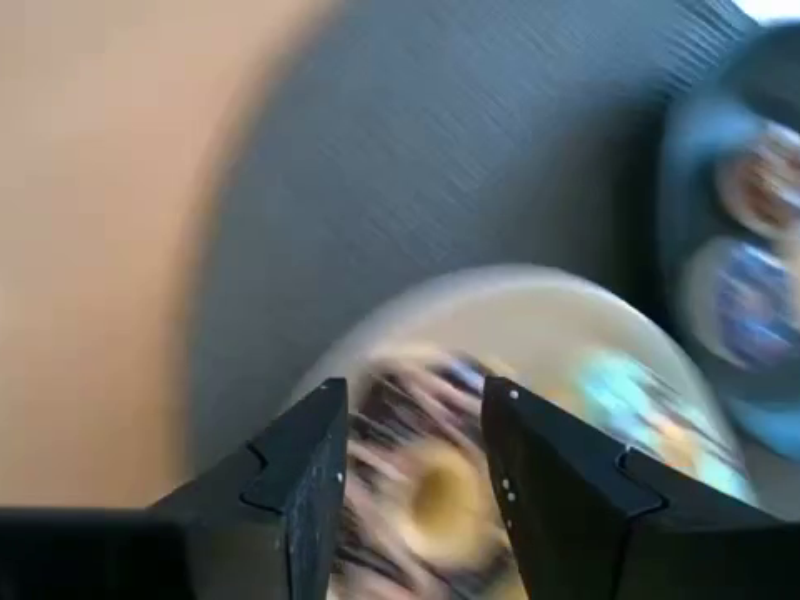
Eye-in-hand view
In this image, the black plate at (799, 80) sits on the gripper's right.
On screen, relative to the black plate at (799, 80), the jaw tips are lower.
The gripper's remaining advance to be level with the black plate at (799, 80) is 17 cm.
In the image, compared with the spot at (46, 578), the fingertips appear higher.
